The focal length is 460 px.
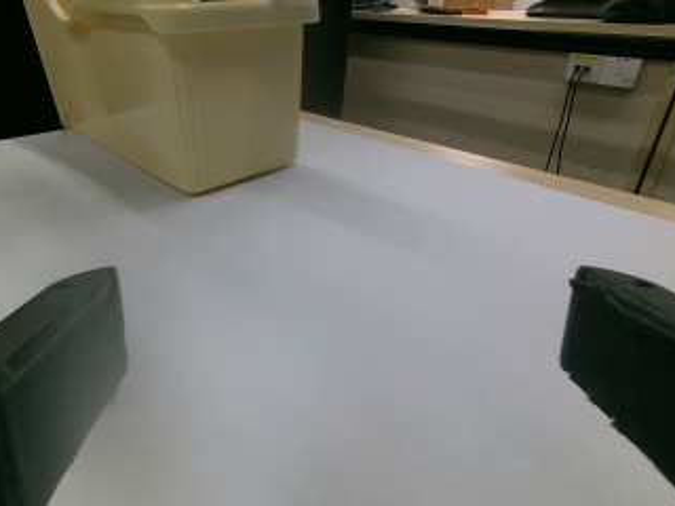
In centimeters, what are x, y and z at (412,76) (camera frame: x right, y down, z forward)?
(27.0, -64.4, 169.8)

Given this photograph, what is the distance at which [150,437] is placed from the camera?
0.616 feet

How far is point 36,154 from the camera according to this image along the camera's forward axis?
490 mm

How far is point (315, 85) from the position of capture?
50.41 inches

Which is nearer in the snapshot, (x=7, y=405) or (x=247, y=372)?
(x=7, y=405)

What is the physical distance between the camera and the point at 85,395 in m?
0.072

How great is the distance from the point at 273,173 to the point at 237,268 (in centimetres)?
17.2

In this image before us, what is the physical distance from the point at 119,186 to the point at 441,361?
336mm

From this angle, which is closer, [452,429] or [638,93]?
[452,429]

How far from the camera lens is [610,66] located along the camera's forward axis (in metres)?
1.266

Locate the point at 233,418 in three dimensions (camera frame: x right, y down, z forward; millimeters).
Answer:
(-46, 73, 198)

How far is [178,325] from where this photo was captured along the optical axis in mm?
250

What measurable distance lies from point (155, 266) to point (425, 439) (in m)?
0.204

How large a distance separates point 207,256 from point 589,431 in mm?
238

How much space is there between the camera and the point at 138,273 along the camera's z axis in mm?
294

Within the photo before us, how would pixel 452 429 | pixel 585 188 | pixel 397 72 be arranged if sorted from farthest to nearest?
pixel 397 72 → pixel 585 188 → pixel 452 429

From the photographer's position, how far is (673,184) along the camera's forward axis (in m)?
1.281

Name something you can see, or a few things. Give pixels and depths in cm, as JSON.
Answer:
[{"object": "bin", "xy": [182, 95], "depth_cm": 35.0}]
